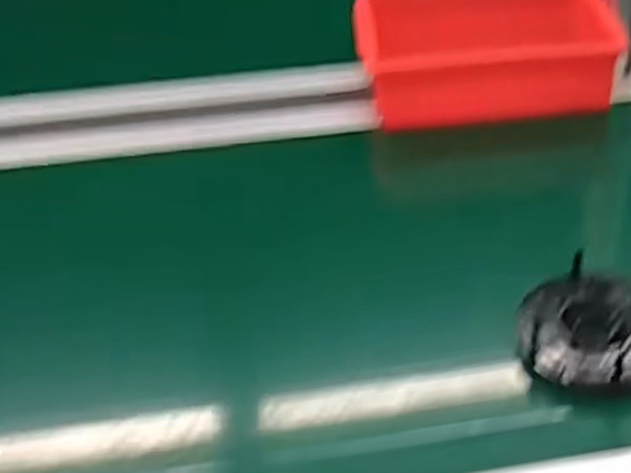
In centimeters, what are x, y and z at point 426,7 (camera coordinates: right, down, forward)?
(11.1, -22.9, 82.4)

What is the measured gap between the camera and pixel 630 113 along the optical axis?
2.735 ft

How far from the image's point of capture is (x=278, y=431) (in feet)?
1.746

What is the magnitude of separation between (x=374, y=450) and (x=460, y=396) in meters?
0.065

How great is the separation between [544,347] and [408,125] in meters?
0.315

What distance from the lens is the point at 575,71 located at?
2.422 feet

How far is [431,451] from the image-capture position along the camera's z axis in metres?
0.537

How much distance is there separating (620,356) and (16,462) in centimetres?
37.1

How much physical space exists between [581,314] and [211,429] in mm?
249

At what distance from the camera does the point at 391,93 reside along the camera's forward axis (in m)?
0.770

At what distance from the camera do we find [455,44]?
2.542ft

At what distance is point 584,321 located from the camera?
53.3 centimetres

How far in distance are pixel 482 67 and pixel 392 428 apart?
0.374 m

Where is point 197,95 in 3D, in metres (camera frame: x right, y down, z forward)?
(-0.149, -0.184, 1.136)

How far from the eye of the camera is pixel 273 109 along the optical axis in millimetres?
1120

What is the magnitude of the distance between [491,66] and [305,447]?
1.317ft

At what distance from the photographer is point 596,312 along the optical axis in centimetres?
53.3

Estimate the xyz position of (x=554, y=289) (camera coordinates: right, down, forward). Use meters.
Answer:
(0.172, 0.039, 0.583)
